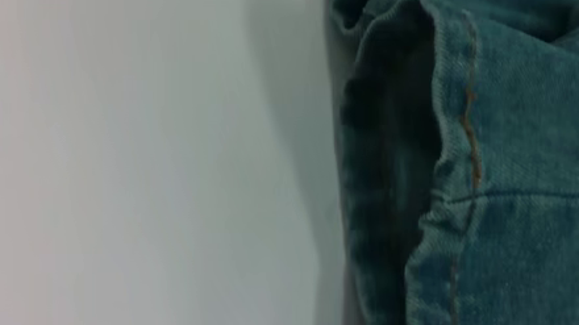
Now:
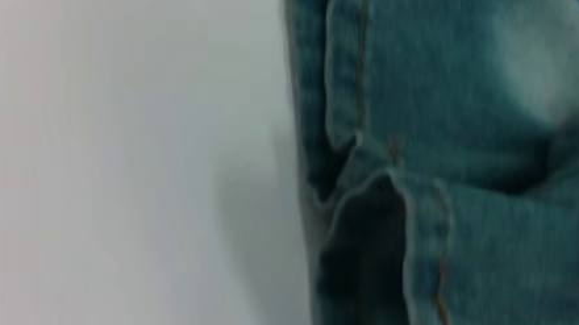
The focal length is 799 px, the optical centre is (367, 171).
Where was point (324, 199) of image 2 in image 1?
[350, 26]
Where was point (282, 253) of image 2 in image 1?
[308, 73]
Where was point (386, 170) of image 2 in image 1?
out of view
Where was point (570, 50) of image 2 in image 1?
out of view
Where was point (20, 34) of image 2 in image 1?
out of view
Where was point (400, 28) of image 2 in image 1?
out of view
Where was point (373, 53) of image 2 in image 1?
out of view
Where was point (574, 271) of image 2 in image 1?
out of view
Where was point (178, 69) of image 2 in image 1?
out of view
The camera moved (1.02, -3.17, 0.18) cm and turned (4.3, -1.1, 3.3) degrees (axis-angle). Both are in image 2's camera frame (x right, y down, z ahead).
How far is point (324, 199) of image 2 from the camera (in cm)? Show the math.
Same point in image 1: (350, 26)
Lens distortion: small
With the camera's turn undone = (350, 26) rotated by (-4.3, 1.1, -3.3) degrees = (359, 88)
Shift in y = 88 − 199 = -111 px
Pixels from centre = 88 − 171 = -83 px
Depth = (focal length × move down − pixels from centre × move ahead) ÷ shift = (799 × (-3.17) − (-83) × 0.18) ÷ (-111) = (-2532.83 − (-14.94)) ÷ (-111) = -2517.89 ÷ (-111) = 22.7 cm
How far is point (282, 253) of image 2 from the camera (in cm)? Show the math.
Same point in image 1: (308, 73)
Lens distortion: small
With the camera's turn undone = (308, 73) rotated by (-4.3, 1.1, -3.3) degrees = (320, 137)
Shift in y = 137 − 253 = -116 px
Pixels from centre = 137 − 171 = -34 px
Depth = (focal length × move down − pixels from centre × move ahead) ÷ shift = (799 × (-3.17) − (-34) × 0.18) ÷ (-116) = (-2532.83 − (-6.12)) ÷ (-116) = -2526.71 ÷ (-116) = 21.8 cm
